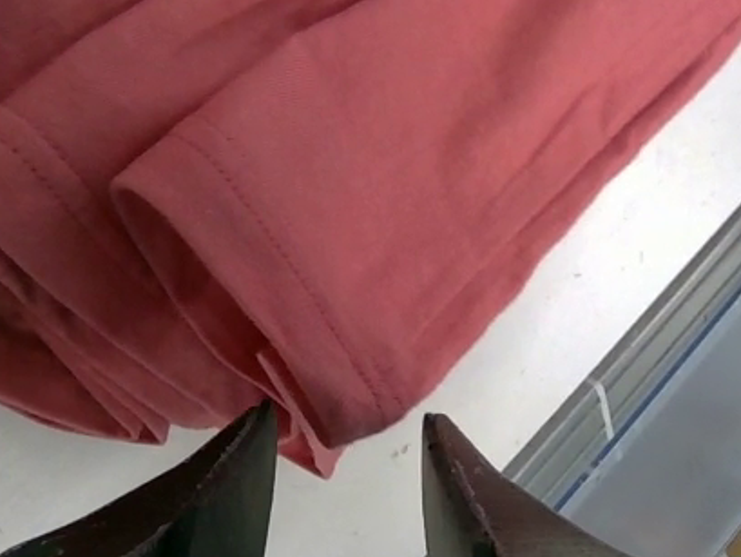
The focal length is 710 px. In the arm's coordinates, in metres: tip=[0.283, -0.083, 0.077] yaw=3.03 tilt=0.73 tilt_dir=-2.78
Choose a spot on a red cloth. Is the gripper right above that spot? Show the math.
Red cloth: pixel (151, 166)
Spot straight below the gripper: (297, 382)
Offset right in the picture ~ -0.019 m
Offset up in the picture ~ 0.050 m
Picture right, in the arm's axes = (cos(yaw), sin(yaw)) = (cos(3.03), sin(3.03)) = (-0.994, 0.111)
Picture up, in the arm's axes = (-sin(yaw), cos(yaw)) = (-0.111, -0.994)
Move = offset right * picture right + offset up * picture up = -0.019 * (-0.994, 0.111) + 0.050 * (-0.111, -0.994) = (0.013, -0.052) m
Target = tip + move = (0.283, -0.083) + (0.013, -0.052) = (0.296, -0.135) m
Length of the move = sqrt(0.013**2 + (-0.052)**2) = 0.054 m
Lined up (within 0.02 m)? 0.054 >= 0.02, so no
